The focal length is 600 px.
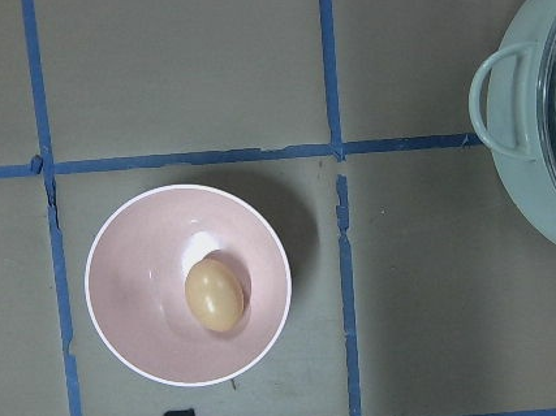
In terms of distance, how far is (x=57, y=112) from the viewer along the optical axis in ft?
1.672

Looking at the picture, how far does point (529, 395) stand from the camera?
493mm

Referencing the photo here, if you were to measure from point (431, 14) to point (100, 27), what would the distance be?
26.5 centimetres

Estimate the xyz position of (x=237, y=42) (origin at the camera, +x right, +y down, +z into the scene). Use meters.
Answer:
(-0.032, -0.133, 0.488)

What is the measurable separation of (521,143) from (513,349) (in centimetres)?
20.9

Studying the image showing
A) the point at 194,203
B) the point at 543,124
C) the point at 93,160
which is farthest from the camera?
the point at 93,160

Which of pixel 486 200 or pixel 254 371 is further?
pixel 254 371

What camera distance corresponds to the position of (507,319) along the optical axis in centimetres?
48.9

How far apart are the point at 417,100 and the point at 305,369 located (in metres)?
0.244

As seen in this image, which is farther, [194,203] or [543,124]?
[194,203]

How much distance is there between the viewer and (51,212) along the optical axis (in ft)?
1.703

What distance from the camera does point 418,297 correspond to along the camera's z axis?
49.5cm

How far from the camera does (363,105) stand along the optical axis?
1.583 ft

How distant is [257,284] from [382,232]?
0.111m

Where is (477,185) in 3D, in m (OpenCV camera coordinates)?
(0.162, -0.019, 0.479)

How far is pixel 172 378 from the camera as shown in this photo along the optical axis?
453 mm

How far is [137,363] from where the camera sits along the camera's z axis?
1.502 feet
